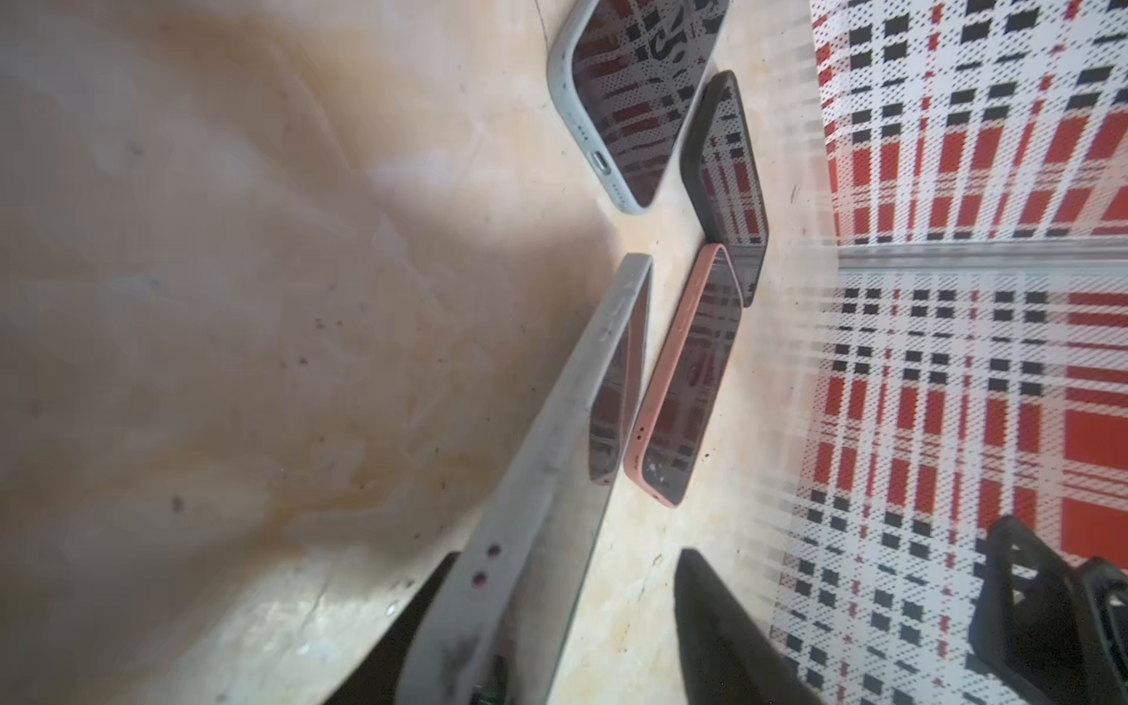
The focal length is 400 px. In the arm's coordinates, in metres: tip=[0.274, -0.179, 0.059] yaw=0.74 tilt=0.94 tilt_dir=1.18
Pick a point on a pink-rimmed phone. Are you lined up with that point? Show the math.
Pink-rimmed phone: pixel (671, 422)
Going straight down, the gripper lands at: (442, 508)
Offset right in the image ≈ 0.142 m
Offset up in the image ≈ -0.004 m
Image right, in the arm's axes = (cos(yaw), sin(yaw)) = (cos(0.74), sin(0.74)) = (0.738, 0.674)
Image up, in the arm's axes = (-sin(yaw), cos(yaw)) = (-0.674, 0.738)
Move = offset right × image right + offset up × image up = 0.142 × (0.738, 0.674) + (-0.004) × (-0.674, 0.738) = (0.107, 0.093) m
New position = tip + move = (0.274, -0.179) + (0.107, 0.093) = (0.381, -0.086) m
Distance to move = √(0.107² + 0.093²) = 0.142 m
Lined up (within 0.02 m)? 0.142 ≥ 0.02, so no
